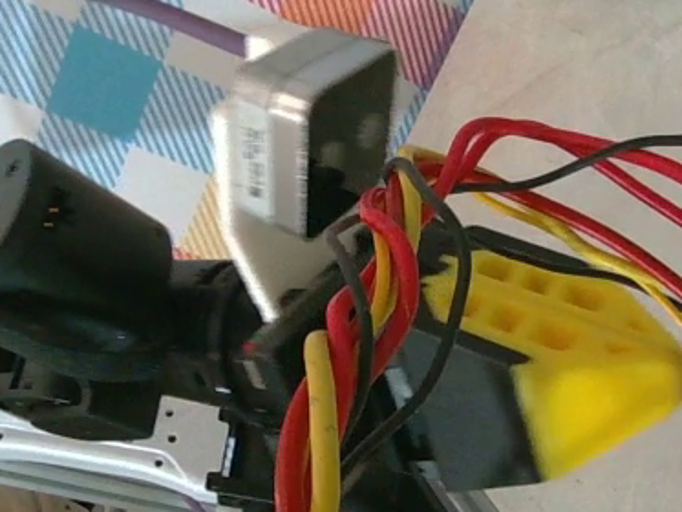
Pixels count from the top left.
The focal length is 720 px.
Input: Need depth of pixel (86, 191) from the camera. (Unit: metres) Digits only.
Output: 0.224
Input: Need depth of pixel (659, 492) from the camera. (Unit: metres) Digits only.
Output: 0.366
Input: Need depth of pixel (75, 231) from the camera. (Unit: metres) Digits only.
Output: 0.215
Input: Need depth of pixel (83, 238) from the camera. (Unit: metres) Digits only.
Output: 0.216
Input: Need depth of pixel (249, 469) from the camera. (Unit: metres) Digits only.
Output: 0.473
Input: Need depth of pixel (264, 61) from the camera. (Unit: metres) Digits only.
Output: 0.179
